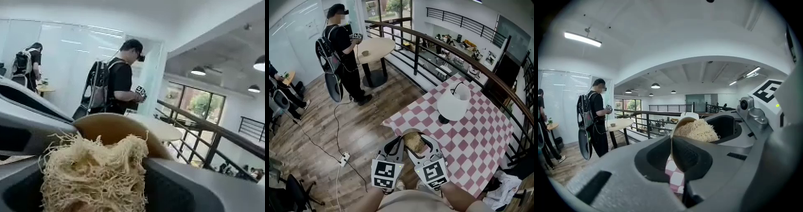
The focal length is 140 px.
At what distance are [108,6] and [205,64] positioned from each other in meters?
4.526

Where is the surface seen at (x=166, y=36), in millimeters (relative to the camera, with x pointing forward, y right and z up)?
(3224, 852, 1630)

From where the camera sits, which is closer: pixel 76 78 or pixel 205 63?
pixel 76 78

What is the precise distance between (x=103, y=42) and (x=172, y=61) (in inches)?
137.79

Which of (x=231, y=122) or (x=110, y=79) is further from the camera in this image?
(x=231, y=122)

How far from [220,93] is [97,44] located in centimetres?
639.5

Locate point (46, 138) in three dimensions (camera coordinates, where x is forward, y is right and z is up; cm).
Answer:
(10.0, -6.7, -2.8)

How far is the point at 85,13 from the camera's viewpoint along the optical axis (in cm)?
294.2

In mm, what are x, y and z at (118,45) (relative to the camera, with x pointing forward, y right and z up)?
(3209, -292, 1423)

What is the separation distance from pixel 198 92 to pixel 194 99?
423 mm

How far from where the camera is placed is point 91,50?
3.153 m

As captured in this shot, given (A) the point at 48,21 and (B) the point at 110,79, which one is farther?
(A) the point at 48,21

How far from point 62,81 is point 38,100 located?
3514 mm

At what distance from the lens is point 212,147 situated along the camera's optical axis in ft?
4.924

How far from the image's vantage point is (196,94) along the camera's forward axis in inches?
284.69

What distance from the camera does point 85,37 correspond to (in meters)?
3.074

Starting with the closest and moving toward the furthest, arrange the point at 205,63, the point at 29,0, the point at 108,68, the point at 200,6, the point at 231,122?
the point at 108,68, the point at 200,6, the point at 29,0, the point at 205,63, the point at 231,122

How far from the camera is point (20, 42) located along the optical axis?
9.361ft

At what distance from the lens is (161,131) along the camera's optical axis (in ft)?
5.629

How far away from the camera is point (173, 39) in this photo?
10.292 ft

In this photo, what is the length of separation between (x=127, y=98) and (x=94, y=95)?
0.295 meters

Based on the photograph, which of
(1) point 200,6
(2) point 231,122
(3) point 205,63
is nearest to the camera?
(1) point 200,6

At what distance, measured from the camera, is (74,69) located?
3187mm
